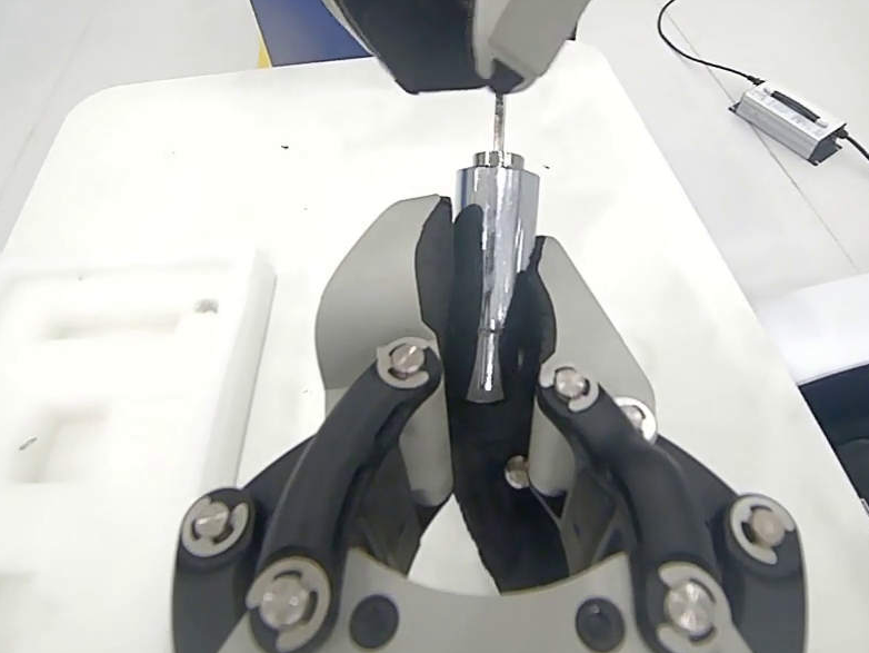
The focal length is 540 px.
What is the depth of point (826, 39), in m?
1.844
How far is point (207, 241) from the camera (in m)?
0.447
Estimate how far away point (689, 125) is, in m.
1.542
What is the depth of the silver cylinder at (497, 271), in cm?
11.3
